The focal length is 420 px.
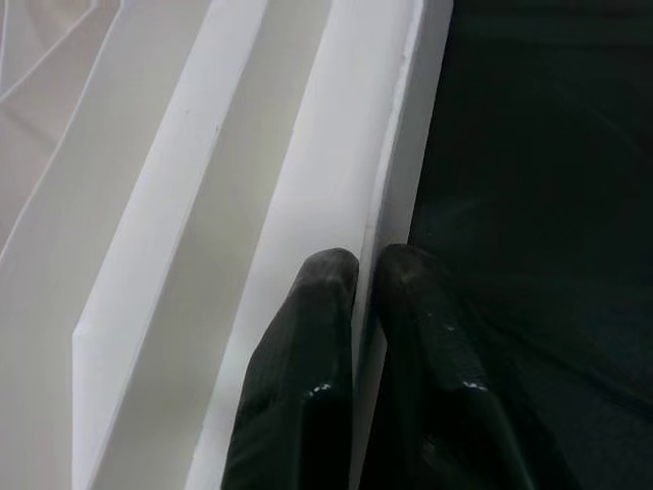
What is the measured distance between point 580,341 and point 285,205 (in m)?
0.101

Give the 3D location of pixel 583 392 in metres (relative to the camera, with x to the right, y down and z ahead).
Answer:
(0.059, 0.034, 0.098)

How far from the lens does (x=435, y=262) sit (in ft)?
0.265

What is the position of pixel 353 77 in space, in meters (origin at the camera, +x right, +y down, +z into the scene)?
(0.009, -0.069, 0.168)

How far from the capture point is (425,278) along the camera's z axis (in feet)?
0.244

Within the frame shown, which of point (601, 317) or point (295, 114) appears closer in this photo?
point (601, 317)

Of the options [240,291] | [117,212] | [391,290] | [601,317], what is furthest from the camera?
[117,212]

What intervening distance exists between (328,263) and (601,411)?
0.072 metres

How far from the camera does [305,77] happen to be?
178 millimetres

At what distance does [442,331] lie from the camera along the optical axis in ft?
0.209

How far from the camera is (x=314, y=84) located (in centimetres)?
17.5

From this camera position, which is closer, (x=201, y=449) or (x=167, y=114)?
(x=201, y=449)

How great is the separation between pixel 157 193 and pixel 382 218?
0.437 feet

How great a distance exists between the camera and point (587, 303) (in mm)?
106

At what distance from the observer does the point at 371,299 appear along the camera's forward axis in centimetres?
8.9

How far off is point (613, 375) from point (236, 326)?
10.4cm

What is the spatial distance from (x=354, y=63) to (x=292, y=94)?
0.028 m

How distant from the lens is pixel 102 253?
0.611 ft

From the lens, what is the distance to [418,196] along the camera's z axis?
142 millimetres

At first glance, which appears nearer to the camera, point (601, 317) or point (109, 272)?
point (601, 317)

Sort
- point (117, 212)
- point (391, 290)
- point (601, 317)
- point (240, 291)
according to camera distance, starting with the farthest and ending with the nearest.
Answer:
1. point (117, 212)
2. point (240, 291)
3. point (601, 317)
4. point (391, 290)

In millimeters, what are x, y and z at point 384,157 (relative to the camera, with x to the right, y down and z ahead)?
(11, -20, 91)

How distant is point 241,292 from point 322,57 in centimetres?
10.9
